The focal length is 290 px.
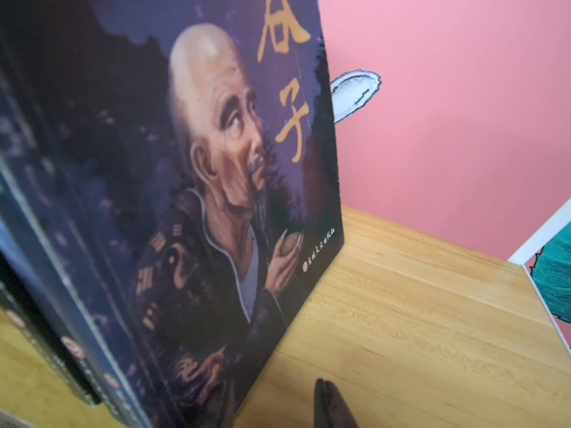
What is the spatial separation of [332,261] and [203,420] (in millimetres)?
131

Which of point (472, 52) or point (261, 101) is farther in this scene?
point (472, 52)

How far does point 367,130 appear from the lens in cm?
36.7

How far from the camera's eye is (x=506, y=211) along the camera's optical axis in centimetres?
37.7

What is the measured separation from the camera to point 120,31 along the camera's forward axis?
0.063 metres

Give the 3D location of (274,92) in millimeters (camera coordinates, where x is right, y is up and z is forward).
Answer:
(-5, 46, 120)

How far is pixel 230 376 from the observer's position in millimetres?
100

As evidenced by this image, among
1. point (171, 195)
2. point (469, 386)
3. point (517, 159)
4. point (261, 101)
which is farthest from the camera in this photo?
point (517, 159)

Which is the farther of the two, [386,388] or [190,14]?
[386,388]

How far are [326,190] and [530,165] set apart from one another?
31.5 centimetres

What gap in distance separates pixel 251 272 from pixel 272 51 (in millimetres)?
82

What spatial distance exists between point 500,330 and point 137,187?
208 millimetres

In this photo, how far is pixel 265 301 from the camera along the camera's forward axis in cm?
11.8

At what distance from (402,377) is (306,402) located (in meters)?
0.051

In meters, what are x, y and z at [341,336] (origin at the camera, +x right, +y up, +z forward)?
(0.029, -0.059, 0.146)

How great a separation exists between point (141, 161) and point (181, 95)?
0.071 feet

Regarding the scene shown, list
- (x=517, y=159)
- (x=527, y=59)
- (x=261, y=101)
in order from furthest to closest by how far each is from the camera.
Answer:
1. (x=517, y=159)
2. (x=527, y=59)
3. (x=261, y=101)

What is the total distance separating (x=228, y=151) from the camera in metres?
0.096

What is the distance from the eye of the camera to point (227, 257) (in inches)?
3.81

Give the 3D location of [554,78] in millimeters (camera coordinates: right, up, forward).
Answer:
(265, 124, 307)

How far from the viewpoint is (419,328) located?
6.30 inches

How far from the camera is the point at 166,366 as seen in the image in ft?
0.243

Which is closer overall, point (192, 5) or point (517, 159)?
point (192, 5)
